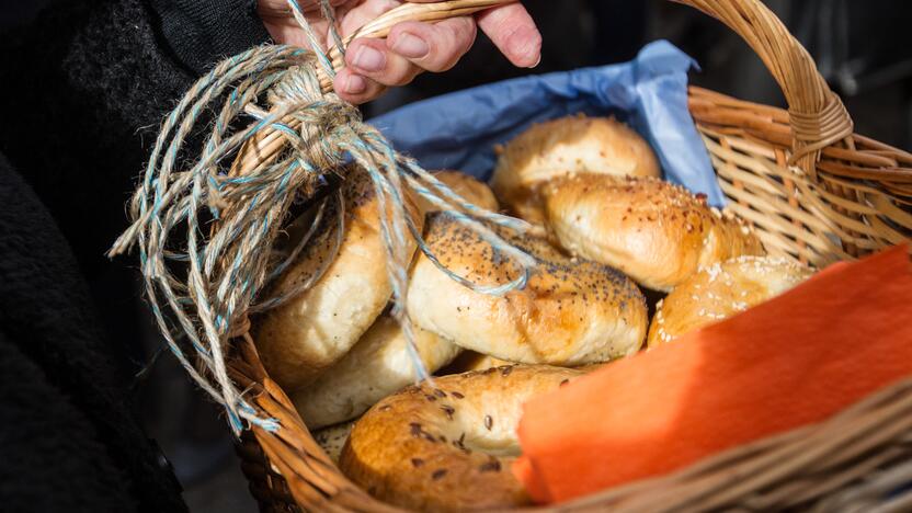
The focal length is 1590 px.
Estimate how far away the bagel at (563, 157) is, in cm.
75.2
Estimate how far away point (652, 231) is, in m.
0.701
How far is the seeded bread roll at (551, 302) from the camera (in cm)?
65.8
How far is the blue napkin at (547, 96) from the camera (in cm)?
76.2
